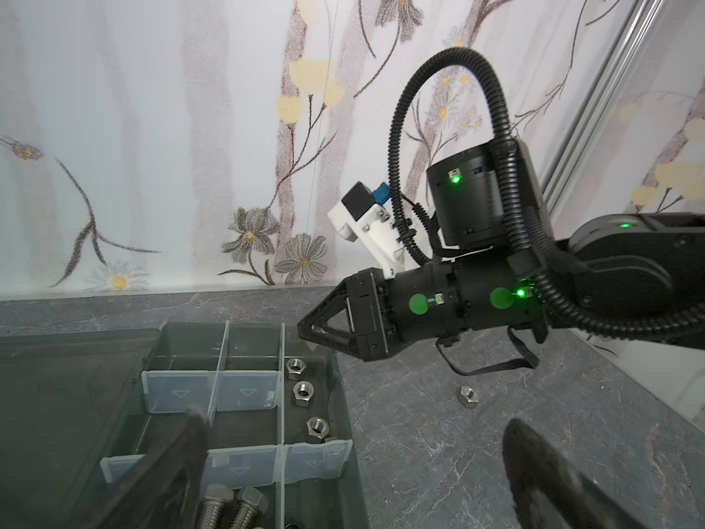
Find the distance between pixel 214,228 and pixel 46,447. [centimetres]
29.3 cm
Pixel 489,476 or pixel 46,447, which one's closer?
Pixel 46,447
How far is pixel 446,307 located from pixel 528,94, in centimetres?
59.5 cm
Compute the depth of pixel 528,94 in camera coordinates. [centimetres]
59.2 cm
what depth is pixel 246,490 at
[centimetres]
23.6 cm
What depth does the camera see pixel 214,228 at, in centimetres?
46.2 cm
